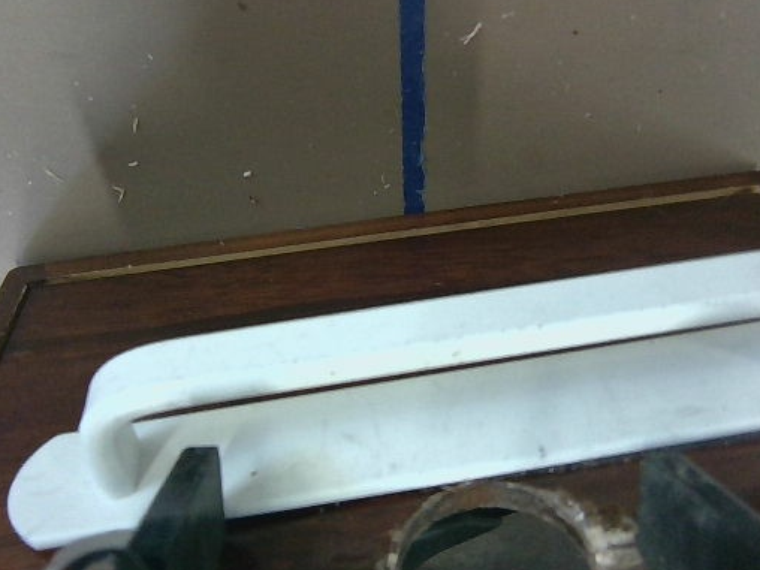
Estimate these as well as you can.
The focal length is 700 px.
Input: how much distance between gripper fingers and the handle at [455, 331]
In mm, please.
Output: around 29 millimeters
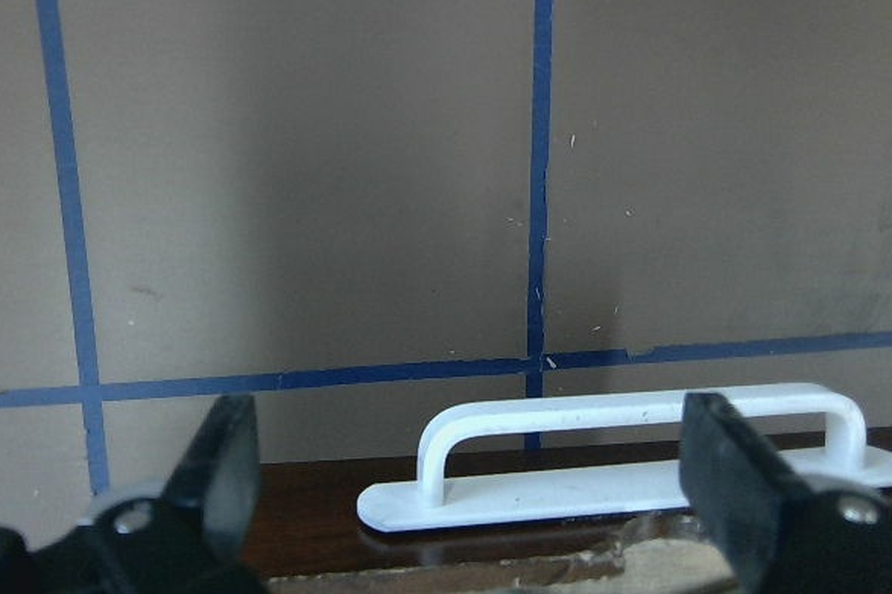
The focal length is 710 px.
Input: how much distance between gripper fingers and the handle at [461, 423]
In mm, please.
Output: around 81 millimeters
